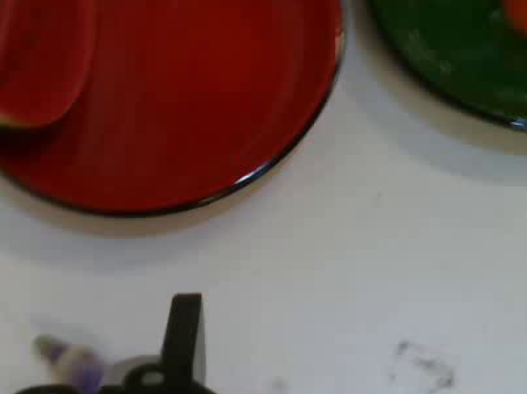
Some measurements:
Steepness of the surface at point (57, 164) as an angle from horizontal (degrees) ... 24
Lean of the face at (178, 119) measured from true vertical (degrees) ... 89
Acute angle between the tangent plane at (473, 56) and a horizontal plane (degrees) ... 1
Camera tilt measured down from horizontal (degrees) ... 69
